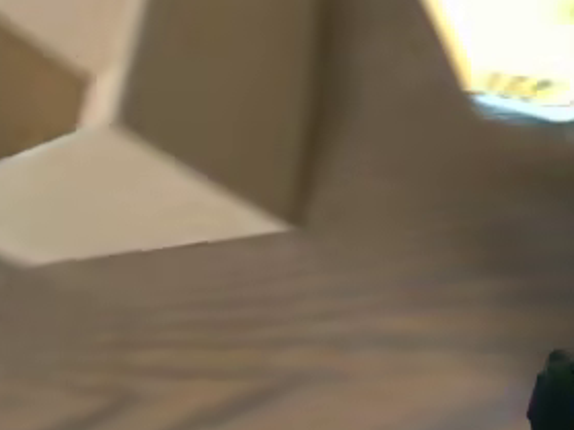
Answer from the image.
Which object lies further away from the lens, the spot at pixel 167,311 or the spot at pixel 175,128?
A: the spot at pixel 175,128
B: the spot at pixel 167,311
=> B
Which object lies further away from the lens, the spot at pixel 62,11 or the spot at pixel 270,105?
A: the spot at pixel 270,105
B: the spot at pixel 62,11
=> B
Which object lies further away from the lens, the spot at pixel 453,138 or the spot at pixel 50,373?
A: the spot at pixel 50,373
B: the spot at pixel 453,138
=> A
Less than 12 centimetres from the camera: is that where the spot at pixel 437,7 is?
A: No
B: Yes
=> A
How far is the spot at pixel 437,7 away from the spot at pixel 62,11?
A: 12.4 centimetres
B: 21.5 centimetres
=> B
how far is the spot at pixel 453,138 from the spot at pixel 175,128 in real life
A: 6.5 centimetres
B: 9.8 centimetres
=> B
